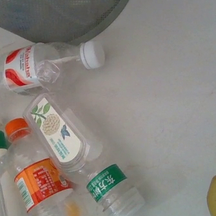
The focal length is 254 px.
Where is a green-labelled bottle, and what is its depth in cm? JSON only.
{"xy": [109, 187], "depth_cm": 24.1}
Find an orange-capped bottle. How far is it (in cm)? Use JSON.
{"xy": [38, 180], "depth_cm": 27.3}
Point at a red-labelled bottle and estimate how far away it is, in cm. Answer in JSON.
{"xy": [25, 68], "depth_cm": 30.2}
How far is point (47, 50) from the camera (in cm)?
29.6
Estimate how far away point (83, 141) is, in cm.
25.5
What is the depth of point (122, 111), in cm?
29.7
